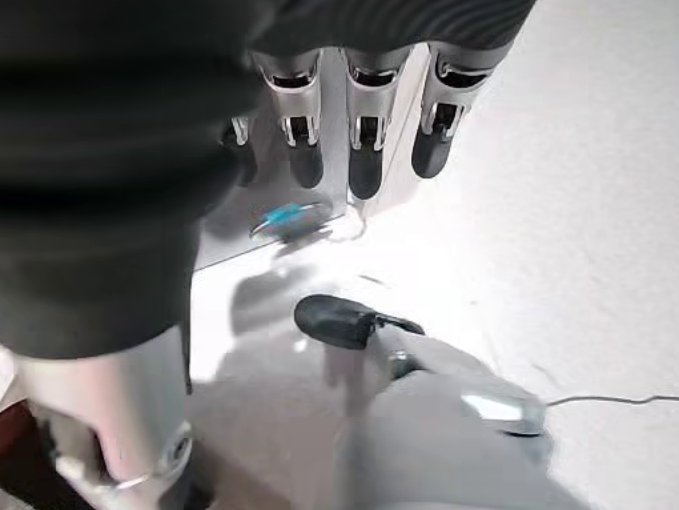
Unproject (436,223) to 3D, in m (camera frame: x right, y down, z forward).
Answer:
(0.139, -0.045, 0.625)

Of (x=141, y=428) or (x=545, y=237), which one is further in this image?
(x=545, y=237)

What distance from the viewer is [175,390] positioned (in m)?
0.095

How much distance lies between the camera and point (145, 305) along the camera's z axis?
3.04 inches

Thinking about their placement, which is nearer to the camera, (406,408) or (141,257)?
(141,257)

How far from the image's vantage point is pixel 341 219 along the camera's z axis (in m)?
0.633

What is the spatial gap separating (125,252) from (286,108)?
110 millimetres

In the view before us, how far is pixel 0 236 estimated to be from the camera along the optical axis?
5.8 centimetres

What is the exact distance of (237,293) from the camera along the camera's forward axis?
25.06 inches

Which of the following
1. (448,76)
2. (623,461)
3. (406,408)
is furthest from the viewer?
(623,461)

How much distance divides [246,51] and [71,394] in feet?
0.247

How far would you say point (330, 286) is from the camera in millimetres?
633

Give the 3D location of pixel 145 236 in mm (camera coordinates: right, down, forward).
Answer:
(-32, -3, 67)

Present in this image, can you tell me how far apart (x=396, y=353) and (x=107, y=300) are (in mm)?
310

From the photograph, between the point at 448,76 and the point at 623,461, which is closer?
the point at 448,76

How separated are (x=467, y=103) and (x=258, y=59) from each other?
2.77 inches

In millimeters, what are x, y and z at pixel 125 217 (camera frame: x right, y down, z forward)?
(-33, -6, 64)

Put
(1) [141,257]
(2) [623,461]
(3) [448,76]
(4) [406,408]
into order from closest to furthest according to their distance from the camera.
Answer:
(1) [141,257]
(3) [448,76]
(4) [406,408]
(2) [623,461]

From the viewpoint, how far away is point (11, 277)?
6.5 cm

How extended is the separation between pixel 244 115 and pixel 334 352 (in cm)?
56.8

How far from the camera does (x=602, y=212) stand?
1.933 feet

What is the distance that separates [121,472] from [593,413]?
2.046 feet

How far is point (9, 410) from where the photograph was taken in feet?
1.724
